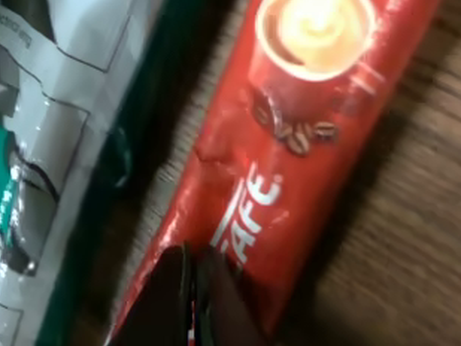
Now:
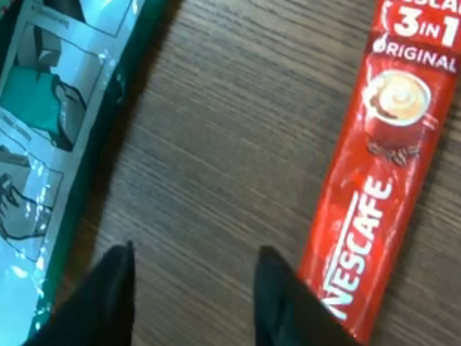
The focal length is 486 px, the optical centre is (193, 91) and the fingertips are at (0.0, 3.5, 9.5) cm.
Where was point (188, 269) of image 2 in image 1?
out of view
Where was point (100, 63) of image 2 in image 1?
[81, 119]
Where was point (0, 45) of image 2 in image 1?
out of view
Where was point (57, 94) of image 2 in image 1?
[11, 168]
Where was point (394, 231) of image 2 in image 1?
out of view
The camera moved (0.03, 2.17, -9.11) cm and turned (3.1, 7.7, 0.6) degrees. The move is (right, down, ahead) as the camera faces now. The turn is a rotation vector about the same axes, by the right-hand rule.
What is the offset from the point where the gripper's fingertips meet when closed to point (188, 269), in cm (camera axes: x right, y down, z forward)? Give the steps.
Same point in image 1: out of view, so can't triangulate
Depth by eye ≈ 18.6 cm
Right of the camera = (x - centre x) × depth / focal length = (188 - 193) × 18.6 / 486 = -0.2 cm
Down from the camera = (y - centre y) × depth / focal length = (269 - 91) × 18.6 / 486 = 6.8 cm
From the fingertips = (right, down, depth) - fingertips = (-0.2, 6.8, 18.6) - (0.0, 3.5, 9.5) = (-0.2, 3.3, 9.1) cm
Would closing now pinch that exact spot? no
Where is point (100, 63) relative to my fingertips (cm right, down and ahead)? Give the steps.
Same point in image 1: (81, 119)
Lens distortion: small
With the camera's turn undone = (81, 119) rotated by (-3.1, -7.7, -0.6) degrees = (9, 149)
Shift in x = 9 - 100 = -91 px
Pixels from centre = 9 - 193 = -184 px
Depth = (focal length × move right - pixels from centre × move ahead) / shift = (486 × 0.03 - (-184) × (-9.11)) / (-91) = (14.58 - 1676.24) / (-91) = -1661.66 / (-91) = 18.3 cm
Right of the camera = (x - centre x) × depth / focal length = (100 - 193) × 18.3 / 486 = -3.5 cm
Down from the camera = (y - centre y) × depth / focal length = (63 - 91) × 18.3 / 486 = -1.1 cm
From the fingertips = (right, down, depth) - fingertips = (-3.5, -1.1, 18.3) - (0.0, 3.5, 9.5) = (-3.5, -4.6, 8.8) cm
Would closing now pinch that exact spot? no
